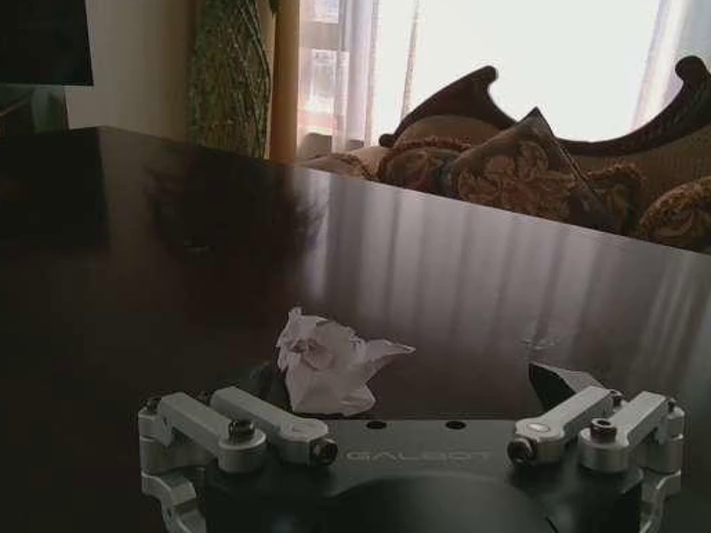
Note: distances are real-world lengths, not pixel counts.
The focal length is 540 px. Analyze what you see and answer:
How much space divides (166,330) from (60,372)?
0.164 ft

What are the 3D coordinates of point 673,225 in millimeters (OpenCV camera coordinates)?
(739, -95, 1216)

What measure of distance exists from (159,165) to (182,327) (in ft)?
1.085

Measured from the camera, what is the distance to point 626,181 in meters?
1.343

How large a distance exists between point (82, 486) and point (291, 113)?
257.9 centimetres

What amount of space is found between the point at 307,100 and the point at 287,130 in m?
0.191

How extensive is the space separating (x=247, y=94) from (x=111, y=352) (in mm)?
1889

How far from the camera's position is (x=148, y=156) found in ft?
1.925

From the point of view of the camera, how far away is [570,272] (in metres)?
0.358

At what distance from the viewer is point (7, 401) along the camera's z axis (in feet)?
0.735

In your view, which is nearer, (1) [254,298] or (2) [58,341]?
(2) [58,341]

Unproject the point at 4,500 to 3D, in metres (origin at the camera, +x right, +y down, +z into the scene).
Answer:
(-0.114, 0.076, 0.182)

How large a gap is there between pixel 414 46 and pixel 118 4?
4.307 feet

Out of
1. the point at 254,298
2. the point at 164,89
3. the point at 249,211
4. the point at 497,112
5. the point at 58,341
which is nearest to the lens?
the point at 58,341

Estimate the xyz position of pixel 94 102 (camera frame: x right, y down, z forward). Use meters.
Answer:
(-1.146, -0.722, 2.382)

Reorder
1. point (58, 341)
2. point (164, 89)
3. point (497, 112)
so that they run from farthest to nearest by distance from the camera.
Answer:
point (164, 89), point (497, 112), point (58, 341)

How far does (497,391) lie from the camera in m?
0.245

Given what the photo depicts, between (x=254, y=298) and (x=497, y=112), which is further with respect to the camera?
(x=497, y=112)

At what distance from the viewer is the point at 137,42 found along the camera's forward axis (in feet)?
8.126

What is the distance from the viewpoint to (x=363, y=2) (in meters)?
2.354

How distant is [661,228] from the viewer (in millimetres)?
1232

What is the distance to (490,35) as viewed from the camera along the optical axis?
2.122m

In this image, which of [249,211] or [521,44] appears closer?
[249,211]
